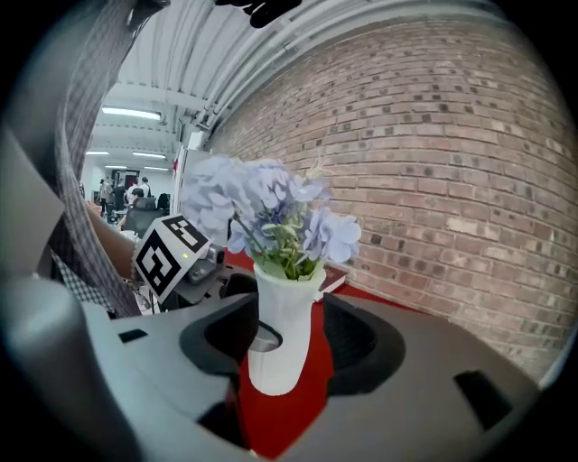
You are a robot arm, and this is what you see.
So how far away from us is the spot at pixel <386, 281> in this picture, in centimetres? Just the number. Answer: 46.1
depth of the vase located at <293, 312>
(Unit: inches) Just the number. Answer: 5.2
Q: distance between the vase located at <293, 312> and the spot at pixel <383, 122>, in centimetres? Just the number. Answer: 74.7
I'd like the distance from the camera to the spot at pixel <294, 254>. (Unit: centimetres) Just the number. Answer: 11.3
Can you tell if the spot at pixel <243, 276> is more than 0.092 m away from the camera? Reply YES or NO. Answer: YES.
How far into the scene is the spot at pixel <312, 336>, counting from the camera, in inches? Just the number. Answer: 11.9
